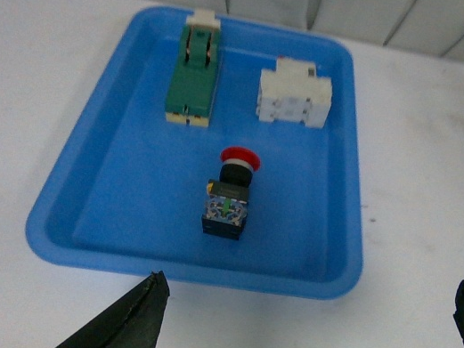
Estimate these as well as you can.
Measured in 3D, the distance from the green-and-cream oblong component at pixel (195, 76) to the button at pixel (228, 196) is 0.153m.
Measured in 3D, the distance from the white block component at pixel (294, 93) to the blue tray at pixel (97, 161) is 0.202m.
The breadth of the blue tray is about 0.258m.
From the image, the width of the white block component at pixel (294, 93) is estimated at 0.076m.
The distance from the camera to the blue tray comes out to 0.323m.
